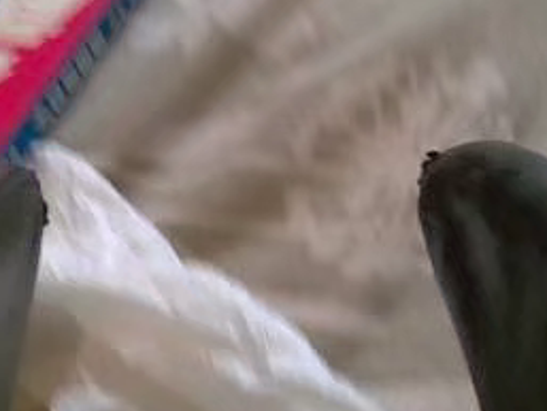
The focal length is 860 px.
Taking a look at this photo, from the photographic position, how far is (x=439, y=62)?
0.216m

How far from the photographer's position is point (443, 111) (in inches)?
8.28

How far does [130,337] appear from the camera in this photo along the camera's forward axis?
0.573ft

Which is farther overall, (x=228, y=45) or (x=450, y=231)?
(x=228, y=45)

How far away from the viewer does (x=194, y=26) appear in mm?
211

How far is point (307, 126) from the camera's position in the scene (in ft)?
0.671

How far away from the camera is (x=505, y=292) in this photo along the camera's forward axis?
85 millimetres

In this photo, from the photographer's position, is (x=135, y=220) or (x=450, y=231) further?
(x=135, y=220)

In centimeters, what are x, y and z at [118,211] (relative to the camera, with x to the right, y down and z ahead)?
(-3.4, 0.2, 18.4)

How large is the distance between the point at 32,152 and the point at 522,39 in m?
0.125

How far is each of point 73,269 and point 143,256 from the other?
0.015 m

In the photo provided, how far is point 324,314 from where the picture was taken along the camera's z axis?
0.187m

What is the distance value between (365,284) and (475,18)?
7.9cm

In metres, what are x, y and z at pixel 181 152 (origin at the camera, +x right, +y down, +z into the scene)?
(-0.022, -0.012, 0.198)

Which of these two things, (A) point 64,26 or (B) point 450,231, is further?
(A) point 64,26

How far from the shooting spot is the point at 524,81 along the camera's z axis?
0.217 m

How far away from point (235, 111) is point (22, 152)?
51mm

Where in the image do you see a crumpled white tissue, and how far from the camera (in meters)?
(243, 395), 0.175 meters
